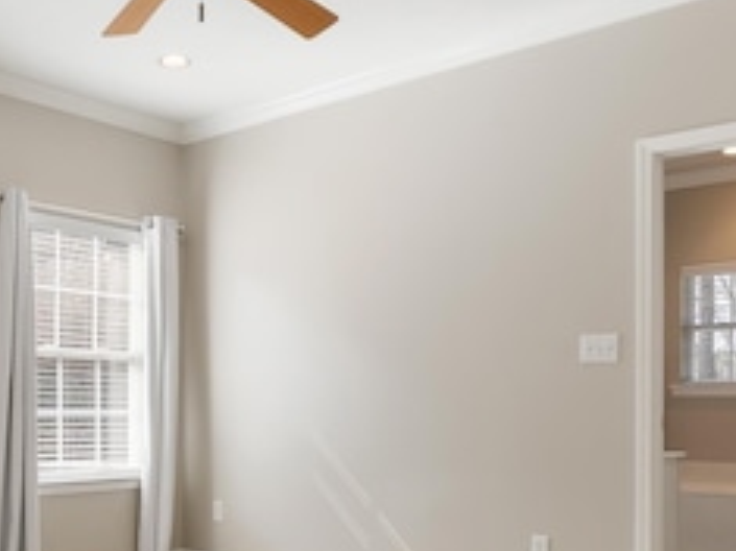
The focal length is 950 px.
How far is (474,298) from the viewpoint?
4.84m

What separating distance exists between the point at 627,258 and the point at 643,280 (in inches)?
4.9

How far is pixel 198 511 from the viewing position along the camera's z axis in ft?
19.5

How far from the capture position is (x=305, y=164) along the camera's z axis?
18.5ft

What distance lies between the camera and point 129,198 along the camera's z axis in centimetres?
594

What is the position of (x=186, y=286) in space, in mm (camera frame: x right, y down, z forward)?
(-1204, 86, 6150)

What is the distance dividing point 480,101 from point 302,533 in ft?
8.46

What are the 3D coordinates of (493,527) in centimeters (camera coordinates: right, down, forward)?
(61, 126, 463)

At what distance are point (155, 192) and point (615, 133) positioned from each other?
298 centimetres

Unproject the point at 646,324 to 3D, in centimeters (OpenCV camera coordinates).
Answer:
(121, 23, 430)

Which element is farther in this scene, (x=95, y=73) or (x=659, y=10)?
(x=95, y=73)

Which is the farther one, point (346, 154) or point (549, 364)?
point (346, 154)

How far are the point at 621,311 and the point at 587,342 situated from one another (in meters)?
0.21

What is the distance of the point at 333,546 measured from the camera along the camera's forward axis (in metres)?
5.23

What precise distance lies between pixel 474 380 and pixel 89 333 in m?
2.45

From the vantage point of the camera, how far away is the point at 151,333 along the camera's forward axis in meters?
5.87

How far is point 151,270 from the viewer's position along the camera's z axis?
592 cm

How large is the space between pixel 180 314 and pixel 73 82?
1.57m

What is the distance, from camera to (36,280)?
542 centimetres

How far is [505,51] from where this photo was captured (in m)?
4.87

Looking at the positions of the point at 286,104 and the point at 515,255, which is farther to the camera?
the point at 286,104
